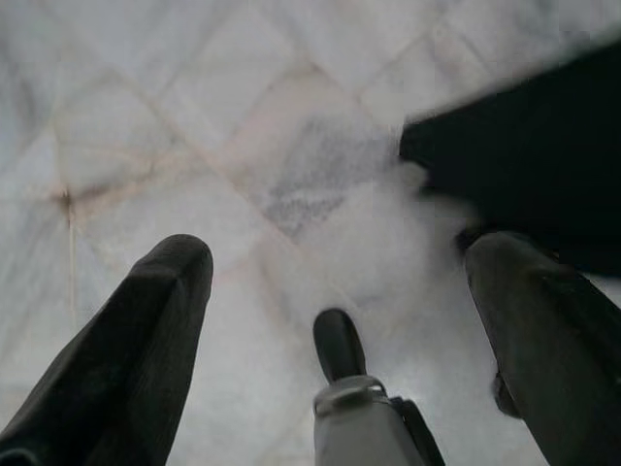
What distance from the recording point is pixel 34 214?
0.67m

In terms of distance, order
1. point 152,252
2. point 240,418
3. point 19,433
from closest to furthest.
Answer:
point 19,433 < point 152,252 < point 240,418

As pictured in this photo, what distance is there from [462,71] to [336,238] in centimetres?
35.5

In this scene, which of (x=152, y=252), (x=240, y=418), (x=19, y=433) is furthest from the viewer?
(x=240, y=418)

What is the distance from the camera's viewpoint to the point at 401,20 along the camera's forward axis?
671mm

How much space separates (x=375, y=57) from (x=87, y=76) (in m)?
0.50

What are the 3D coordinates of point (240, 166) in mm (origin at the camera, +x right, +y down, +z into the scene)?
(-130, -114, 660)

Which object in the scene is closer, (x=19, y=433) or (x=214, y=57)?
(x=19, y=433)

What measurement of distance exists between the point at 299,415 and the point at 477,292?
1.943 feet

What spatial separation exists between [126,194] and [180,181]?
9.7 centimetres

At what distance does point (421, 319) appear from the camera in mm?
630

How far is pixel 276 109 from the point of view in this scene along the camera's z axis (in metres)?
0.67

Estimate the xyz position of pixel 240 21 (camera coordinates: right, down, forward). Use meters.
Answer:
(-0.135, -0.370, 0.678)

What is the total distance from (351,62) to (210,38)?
0.25m

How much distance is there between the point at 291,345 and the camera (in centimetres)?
63.4

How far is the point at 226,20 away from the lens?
679mm

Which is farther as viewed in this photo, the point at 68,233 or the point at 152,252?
the point at 68,233

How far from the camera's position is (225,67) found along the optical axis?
0.67 m

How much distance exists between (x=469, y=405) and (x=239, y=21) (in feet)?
2.43

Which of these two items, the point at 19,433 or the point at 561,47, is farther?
the point at 561,47

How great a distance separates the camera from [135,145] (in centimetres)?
66.9

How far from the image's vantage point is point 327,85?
2.184 feet

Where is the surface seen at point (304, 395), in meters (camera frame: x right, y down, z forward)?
(-0.022, 0.256, 0.627)
